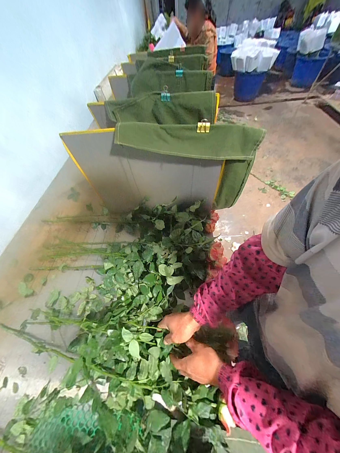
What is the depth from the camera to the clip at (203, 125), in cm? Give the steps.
Edges: (203, 119), (203, 133)
Physical size parallel to the image plane ~ 3.7 cm
Apparent size = 133 - 119 = 14 px
Focal length ~ 150 px
Distance = focal length * physical size / apparent size = 150 * 3.7 / 14 = 39.6 cm
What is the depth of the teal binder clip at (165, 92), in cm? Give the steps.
Edges: (165, 85), (165, 101)
Physical size parallel to the image plane ~ 6.0 cm
Apparent size = 101 - 85 = 16 px
Distance = focal length * physical size / apparent size = 150 * 6.0 / 16 = 56.2 cm
